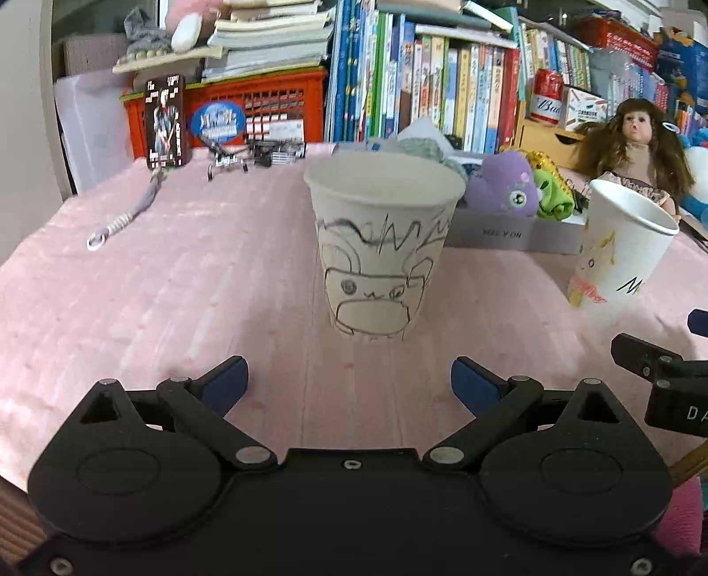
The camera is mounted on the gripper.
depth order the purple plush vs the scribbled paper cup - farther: purple plush
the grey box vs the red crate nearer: grey box
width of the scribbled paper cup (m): 0.062
